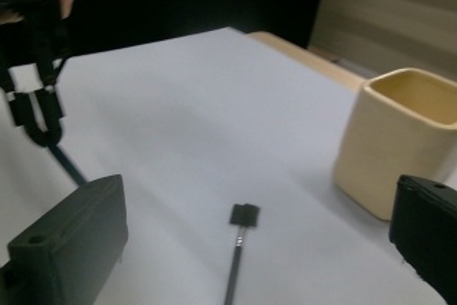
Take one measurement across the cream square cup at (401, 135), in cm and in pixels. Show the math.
Actual size ≈ 13.1 cm
Edge pixels: (355, 199), (443, 78)
Apparent size = √((443 - 355)² + (199 - 78)²) = 150 px
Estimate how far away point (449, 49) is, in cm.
123.5
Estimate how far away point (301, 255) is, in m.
0.255
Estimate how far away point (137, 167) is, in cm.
32.6
